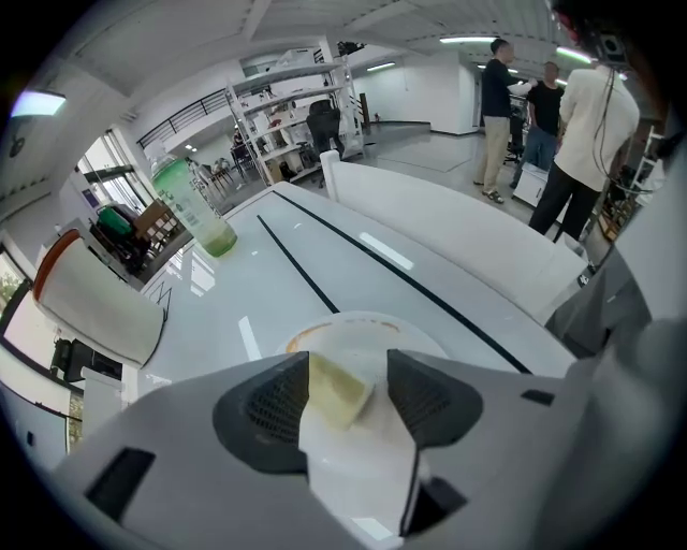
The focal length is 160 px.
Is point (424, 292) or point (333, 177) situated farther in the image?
point (333, 177)

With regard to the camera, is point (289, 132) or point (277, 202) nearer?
point (277, 202)

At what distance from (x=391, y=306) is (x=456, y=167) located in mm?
3295

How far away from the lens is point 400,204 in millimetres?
198

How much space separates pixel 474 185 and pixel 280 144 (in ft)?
10.67

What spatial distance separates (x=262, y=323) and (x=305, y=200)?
0.26 m

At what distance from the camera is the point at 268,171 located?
2153 mm

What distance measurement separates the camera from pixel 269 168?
217.9cm

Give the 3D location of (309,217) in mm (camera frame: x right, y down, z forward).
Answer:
(-67, -100, 272)

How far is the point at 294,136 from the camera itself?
7.234ft

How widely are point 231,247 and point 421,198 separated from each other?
31.5cm

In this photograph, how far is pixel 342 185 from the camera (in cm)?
26.8

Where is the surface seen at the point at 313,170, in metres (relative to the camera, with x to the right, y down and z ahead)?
(-0.597, -1.836, 2.549)

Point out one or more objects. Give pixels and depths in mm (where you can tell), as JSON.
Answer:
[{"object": "plate", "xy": [321, 327], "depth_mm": 138}, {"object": "bottle", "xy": [193, 210]}, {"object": "table", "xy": [214, 297], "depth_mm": 202}]

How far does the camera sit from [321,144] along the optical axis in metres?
1.86

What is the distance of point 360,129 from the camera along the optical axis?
2.56 m

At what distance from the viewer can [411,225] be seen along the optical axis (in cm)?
20.2

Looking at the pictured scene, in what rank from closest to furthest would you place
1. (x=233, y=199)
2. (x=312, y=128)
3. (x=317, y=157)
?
(x=312, y=128) → (x=317, y=157) → (x=233, y=199)
